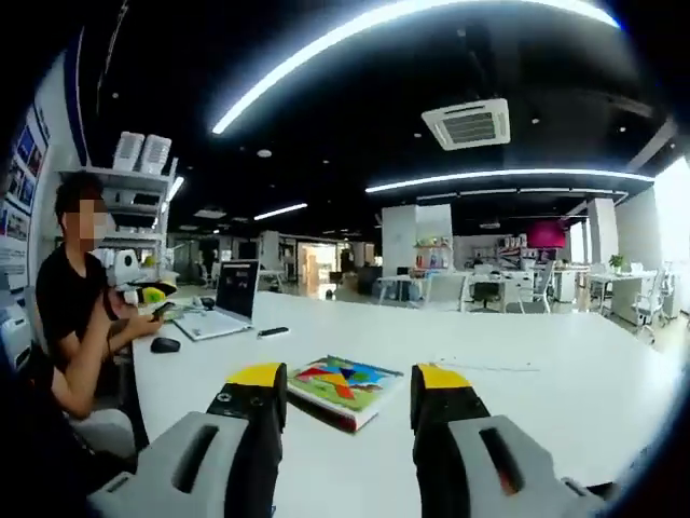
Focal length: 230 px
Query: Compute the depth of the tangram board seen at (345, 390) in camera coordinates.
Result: Maybe 357mm.
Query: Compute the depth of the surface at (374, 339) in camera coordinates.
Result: Maybe 706mm.
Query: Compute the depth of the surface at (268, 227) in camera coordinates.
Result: Maybe 5308mm.
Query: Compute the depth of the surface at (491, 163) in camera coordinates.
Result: Maybe 2881mm.
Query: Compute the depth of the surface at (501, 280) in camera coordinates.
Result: Maybe 2568mm.
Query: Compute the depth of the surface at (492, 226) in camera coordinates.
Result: Maybe 4964mm.
